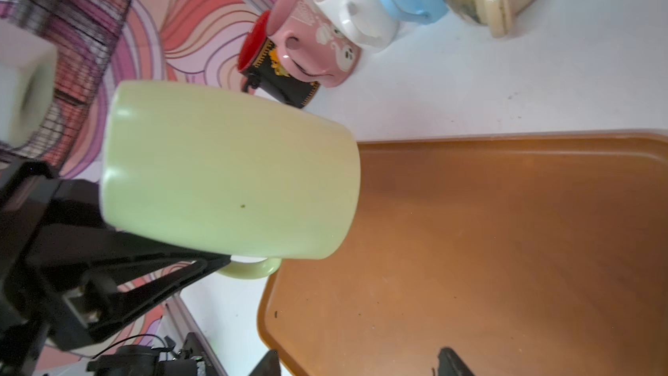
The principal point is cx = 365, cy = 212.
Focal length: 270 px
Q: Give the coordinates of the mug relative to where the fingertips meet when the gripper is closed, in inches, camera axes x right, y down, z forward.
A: (-2.2, -2.6, 0.8)
